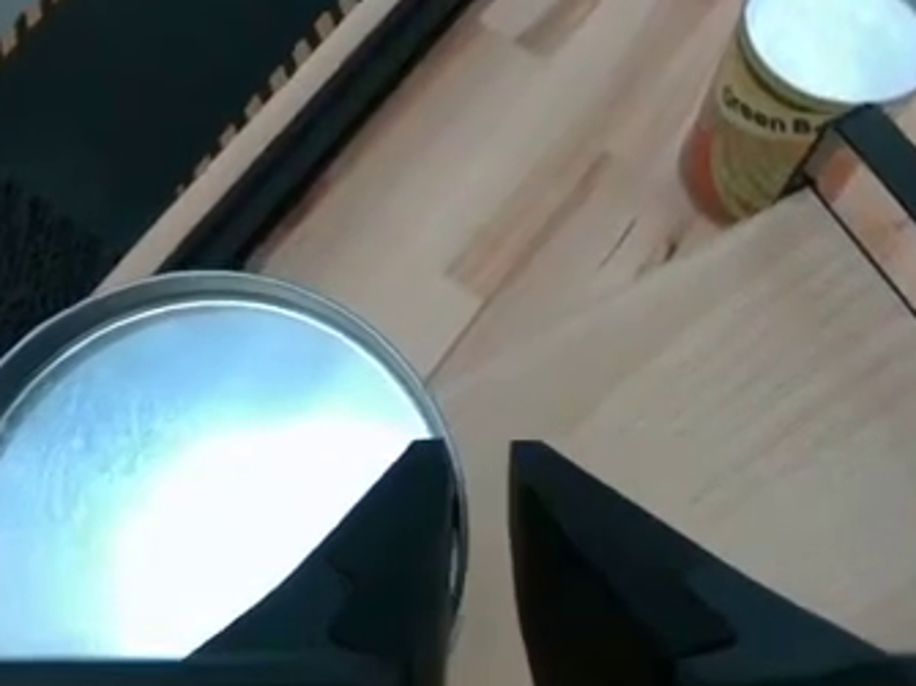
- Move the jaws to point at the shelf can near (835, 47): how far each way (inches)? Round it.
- 5in to the right, 2in up
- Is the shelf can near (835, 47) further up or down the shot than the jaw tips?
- up
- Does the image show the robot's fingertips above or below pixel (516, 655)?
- above
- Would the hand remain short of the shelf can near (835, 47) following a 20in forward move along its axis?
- no
